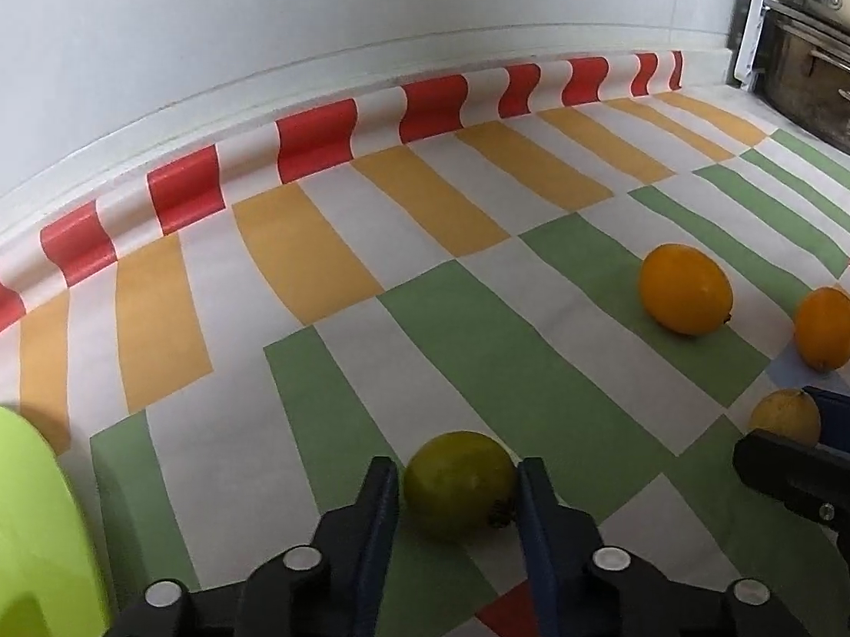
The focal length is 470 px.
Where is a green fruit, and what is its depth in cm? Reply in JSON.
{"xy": [459, 486], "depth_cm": 11.0}
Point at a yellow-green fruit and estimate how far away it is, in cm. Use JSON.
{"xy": [788, 413], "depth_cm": 12.1}
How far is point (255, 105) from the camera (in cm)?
21.3
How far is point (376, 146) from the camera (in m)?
0.254
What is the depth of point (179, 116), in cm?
19.2
